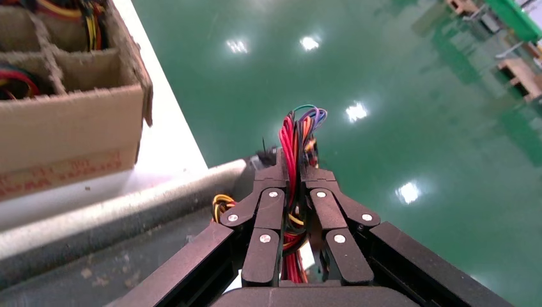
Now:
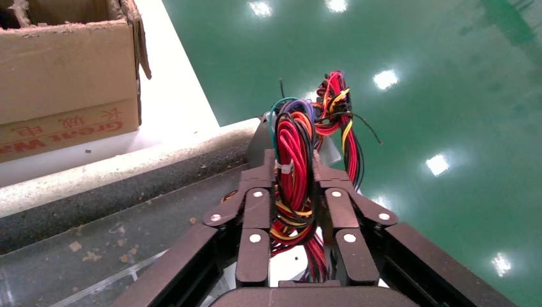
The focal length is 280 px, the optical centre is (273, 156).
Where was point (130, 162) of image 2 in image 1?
[140, 198]
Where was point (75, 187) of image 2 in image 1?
[95, 221]
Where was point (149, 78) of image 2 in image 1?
[150, 125]
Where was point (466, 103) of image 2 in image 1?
[428, 135]
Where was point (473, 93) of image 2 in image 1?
[433, 126]
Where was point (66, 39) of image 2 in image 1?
[96, 103]
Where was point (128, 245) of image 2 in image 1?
[132, 271]
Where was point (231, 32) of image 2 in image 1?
[212, 71]
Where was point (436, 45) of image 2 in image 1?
[399, 83]
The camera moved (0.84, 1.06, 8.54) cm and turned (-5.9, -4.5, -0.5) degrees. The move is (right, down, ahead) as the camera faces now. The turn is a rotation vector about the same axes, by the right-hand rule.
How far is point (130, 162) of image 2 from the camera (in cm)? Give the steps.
Same point in image 1: (140, 198)
Lens distortion: small
Corrected for the turn = (140, 198) rotated by (5.9, 4.5, 0.5) degrees = (167, 167)
Parallax in x = 167 − 130 = 37 px
Pixels from centre = 167 − 273 = -106 px
Depth = (focal length × move right − pixels from centre × move ahead) / parallax = (280 × 0.84 − (-106) × 8.54) / 37 = (235.2 − (-905.24)) / 37 = 1140.44 / 37 = 30.8 cm
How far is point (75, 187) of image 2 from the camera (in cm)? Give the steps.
Same point in image 1: (95, 221)
Lens distortion: small
Corrected for the turn = (95, 221) rotated by (5.9, 4.5, 0.5) degrees = (127, 188)
Parallax in x = 127 − 75 = 52 px
Pixels from centre = 127 − 273 = -146 px
Depth = (focal length × move right − pixels from centre × move ahead) / parallax = (280 × 0.84 − (-146) × 8.54) / 52 = (235.2 − (-1246.84)) / 52 = 1482.04 / 52 = 28.5 cm
